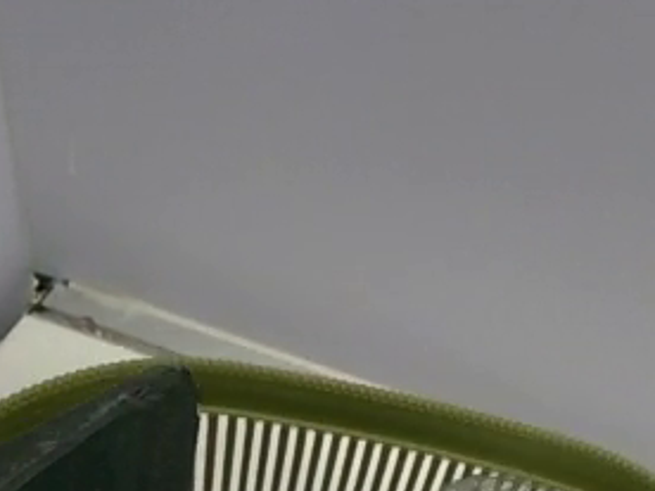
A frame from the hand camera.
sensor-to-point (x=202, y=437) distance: 31 cm
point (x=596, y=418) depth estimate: 61 cm
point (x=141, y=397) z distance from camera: 14 cm
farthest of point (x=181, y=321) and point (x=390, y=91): point (x=181, y=321)
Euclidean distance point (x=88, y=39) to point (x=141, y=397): 46 cm
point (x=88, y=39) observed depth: 56 cm
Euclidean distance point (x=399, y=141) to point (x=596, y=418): 24 cm
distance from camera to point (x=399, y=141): 52 cm
